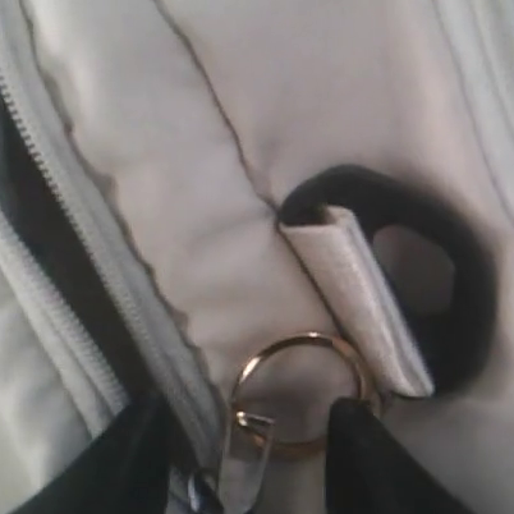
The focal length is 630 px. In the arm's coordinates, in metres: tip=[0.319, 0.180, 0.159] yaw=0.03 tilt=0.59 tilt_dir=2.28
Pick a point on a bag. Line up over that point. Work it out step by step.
Bag: pixel (220, 210)
Going straight down, the gripper lands at: (247, 442)
Offset right in the image ≈ -0.002 m
Offset up in the image ≈ 0.044 m
Image right, in the arm's axes = (cos(yaw), sin(yaw)) = (cos(0.03), sin(0.03)) = (1.000, 0.030)
Image up, in the arm's axes = (-sin(yaw), cos(yaw)) = (-0.030, 1.000)
Move = offset right × image right + offset up × image up = -0.002 × (1.000, 0.030) + 0.044 × (-0.030, 1.000) = (-0.003, 0.044) m
Target = tip + move = (0.319, 0.180) + (-0.003, 0.044) = (0.316, 0.224) m
Length of the move = √((-0.003)² + 0.044²) = 0.044 m
Lined up before moving (within 0.02 m)? 0.044 ≥ 0.02, so no
